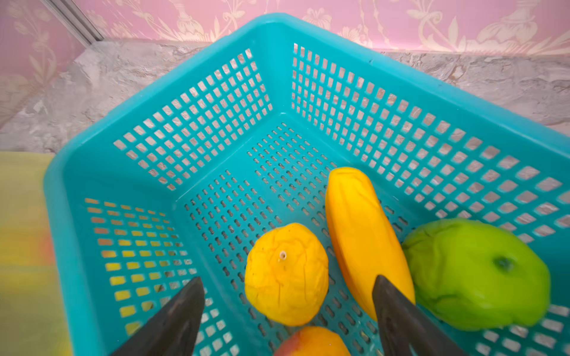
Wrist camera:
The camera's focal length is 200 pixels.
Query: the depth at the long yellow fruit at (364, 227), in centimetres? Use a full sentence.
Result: The long yellow fruit at (364, 227) is at a depth of 16.0 cm.
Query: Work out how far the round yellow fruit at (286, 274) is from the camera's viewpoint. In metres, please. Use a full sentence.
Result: The depth of the round yellow fruit at (286, 274) is 0.136 m.
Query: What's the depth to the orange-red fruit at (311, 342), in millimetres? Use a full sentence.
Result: The range from the camera to the orange-red fruit at (311, 342) is 135 mm.
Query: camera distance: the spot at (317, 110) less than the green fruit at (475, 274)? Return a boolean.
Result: False
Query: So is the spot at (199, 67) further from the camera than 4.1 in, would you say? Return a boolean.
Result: True
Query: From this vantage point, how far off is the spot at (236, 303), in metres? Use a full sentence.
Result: The distance between the lens and the spot at (236, 303) is 0.193 m.
